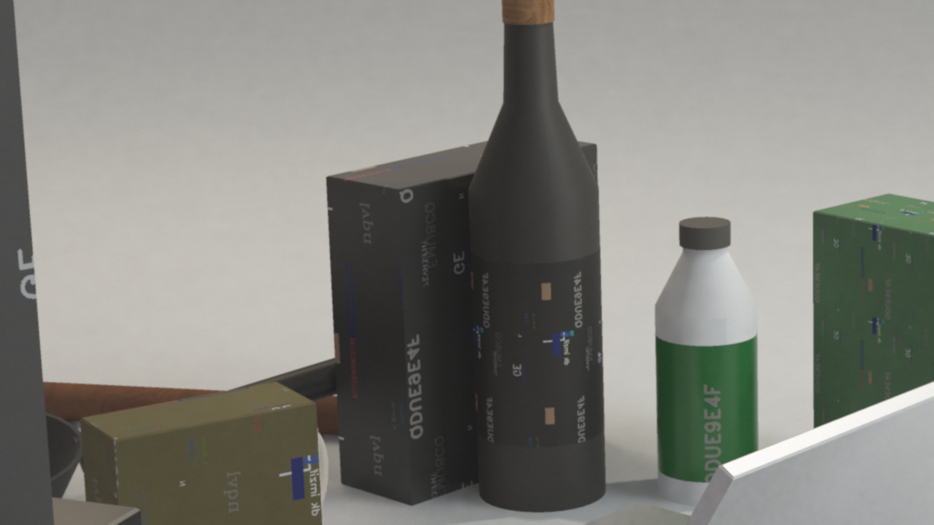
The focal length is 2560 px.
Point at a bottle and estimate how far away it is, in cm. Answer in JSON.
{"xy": [536, 289], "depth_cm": 146.5}
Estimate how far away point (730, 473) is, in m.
0.958
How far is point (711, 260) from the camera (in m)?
1.477
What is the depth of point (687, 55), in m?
3.090
